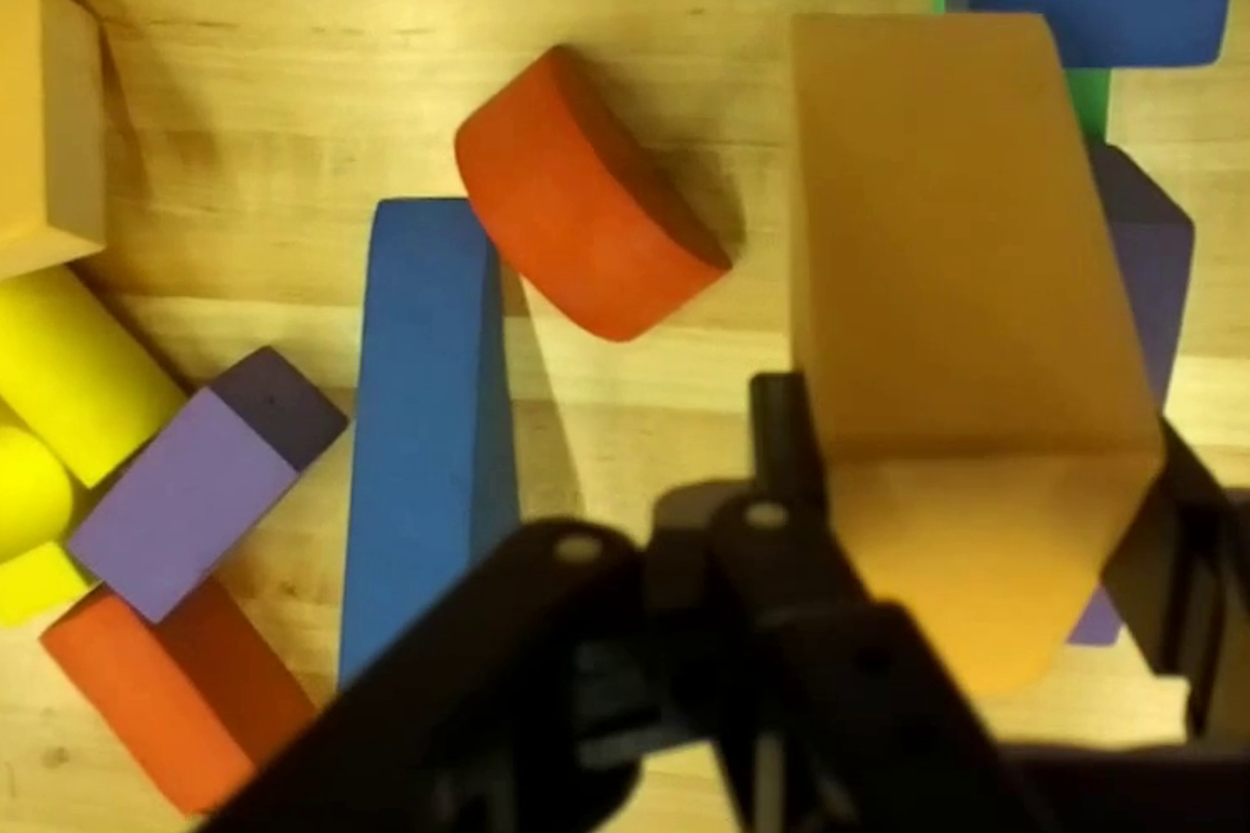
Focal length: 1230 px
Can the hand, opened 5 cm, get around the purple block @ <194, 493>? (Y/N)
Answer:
Y
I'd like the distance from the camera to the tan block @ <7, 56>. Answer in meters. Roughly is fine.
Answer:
0.33 m
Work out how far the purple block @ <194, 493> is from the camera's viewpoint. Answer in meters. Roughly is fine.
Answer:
0.36 m
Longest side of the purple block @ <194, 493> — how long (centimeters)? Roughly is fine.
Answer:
8 cm
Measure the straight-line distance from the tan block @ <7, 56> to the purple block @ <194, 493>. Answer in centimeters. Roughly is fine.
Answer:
13 cm
